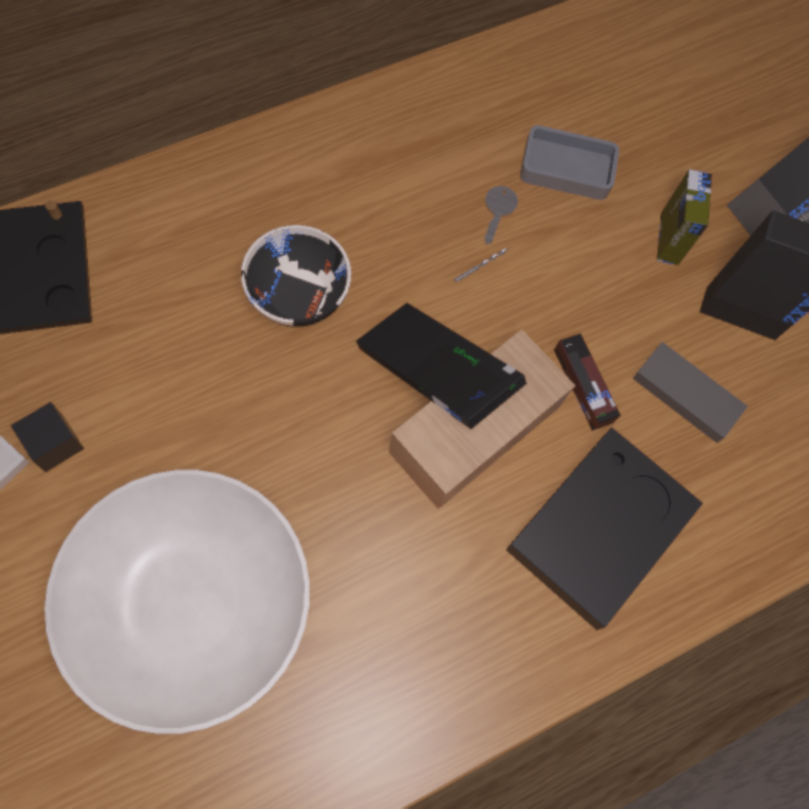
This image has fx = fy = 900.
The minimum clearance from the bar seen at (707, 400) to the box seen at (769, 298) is 49 millimetres.
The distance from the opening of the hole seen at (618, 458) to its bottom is 8 millimetres.
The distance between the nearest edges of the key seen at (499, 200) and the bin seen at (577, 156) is 15 millimetres.
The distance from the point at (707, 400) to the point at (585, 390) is 95 millimetres.
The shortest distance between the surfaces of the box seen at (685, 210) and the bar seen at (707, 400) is 77 millimetres.
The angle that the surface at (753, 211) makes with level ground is 49°.
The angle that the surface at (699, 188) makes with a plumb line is 90°.
